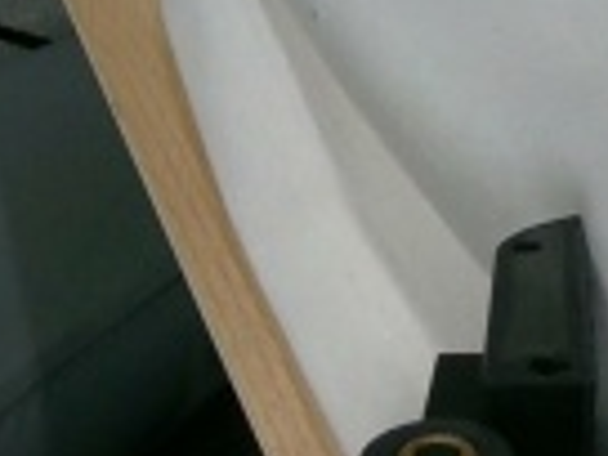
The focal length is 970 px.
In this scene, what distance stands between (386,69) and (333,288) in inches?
1.30

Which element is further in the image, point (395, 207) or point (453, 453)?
point (395, 207)

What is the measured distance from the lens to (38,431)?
0.372 m

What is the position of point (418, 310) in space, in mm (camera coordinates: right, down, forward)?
(14, 10, 123)

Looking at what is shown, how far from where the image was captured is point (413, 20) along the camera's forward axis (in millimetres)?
146

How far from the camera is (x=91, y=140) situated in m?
0.400

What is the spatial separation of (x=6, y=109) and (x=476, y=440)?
1.220 ft

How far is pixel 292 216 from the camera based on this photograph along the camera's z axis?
0.479ft

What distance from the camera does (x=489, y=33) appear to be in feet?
0.448

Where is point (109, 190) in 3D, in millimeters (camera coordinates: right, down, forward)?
(-69, -14, 391)

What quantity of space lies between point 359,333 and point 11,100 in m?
0.321

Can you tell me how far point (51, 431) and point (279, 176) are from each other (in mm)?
249

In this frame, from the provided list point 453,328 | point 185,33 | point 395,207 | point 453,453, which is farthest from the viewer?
point 185,33

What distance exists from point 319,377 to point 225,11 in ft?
0.275

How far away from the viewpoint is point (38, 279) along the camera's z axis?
1.248 feet

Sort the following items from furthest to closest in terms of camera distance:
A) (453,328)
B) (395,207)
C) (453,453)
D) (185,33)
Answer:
(185,33), (395,207), (453,328), (453,453)

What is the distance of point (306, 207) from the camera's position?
0.146 metres

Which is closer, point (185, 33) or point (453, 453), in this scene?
point (453, 453)

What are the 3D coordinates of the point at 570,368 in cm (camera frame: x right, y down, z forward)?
(2.1, 1.1, 7.4)

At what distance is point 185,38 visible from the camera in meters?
0.184

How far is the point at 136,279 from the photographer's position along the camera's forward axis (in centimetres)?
38.1

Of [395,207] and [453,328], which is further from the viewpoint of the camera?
[395,207]
